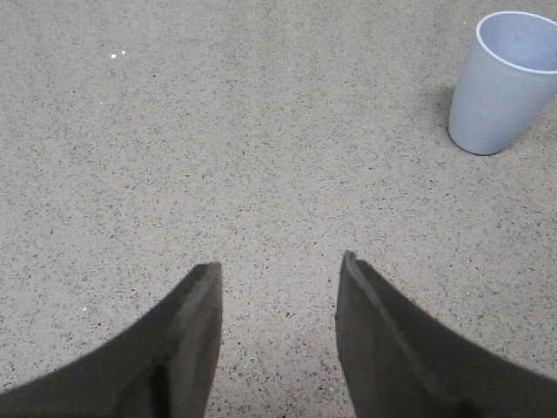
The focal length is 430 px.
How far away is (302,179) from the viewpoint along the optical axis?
0.377 meters

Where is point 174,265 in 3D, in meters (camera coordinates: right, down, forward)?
(-0.080, 0.058, 0.327)

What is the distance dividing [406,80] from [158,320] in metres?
0.430

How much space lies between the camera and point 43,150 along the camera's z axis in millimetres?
394

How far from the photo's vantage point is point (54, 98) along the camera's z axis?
434mm

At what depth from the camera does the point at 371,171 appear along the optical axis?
0.384 meters

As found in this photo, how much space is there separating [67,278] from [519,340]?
32.7 cm

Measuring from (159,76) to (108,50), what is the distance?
7.6 centimetres

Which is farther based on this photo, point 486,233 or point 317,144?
point 317,144

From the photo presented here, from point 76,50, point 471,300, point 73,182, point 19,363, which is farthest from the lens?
point 76,50

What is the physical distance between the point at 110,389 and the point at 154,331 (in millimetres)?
18

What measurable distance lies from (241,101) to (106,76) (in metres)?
0.149

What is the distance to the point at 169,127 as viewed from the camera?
41.3 cm

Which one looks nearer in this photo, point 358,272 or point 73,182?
point 358,272

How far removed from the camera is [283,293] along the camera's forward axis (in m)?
0.316

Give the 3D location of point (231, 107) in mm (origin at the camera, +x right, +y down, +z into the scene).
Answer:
(-48, -83, 431)

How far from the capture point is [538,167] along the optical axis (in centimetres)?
38.8

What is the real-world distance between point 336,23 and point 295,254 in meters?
0.316

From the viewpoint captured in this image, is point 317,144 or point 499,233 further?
point 317,144

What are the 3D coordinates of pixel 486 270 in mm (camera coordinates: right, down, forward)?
(158, 62, 328)

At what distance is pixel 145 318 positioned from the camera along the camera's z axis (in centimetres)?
8.5

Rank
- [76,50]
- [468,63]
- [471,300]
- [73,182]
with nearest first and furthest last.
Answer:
[471,300] → [468,63] → [73,182] → [76,50]

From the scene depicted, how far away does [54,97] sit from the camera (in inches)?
17.14
